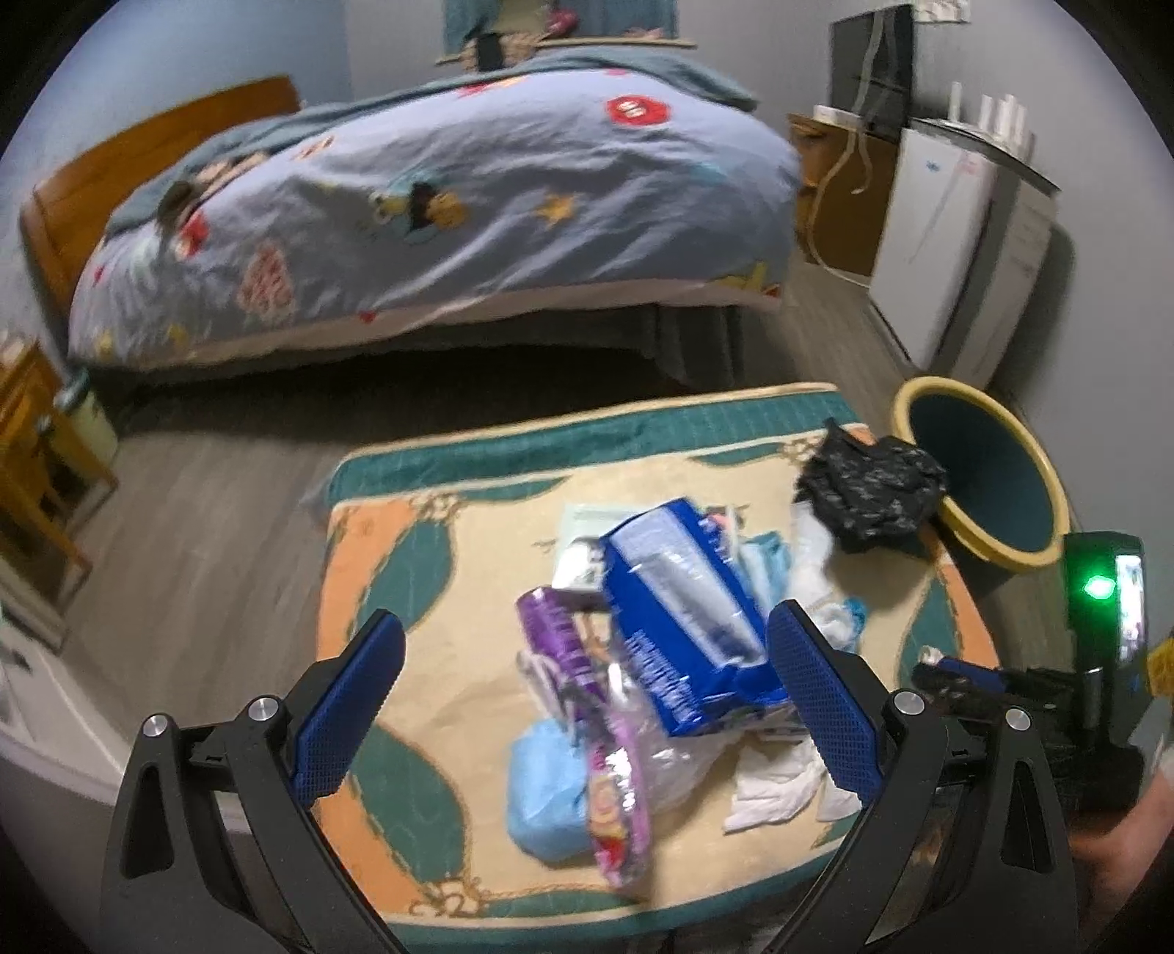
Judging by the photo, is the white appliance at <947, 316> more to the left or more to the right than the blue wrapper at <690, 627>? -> right
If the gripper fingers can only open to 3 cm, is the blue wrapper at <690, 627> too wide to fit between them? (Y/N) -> Y
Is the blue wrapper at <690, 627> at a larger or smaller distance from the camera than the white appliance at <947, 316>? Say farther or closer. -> closer
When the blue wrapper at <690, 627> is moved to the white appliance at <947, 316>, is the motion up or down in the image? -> up
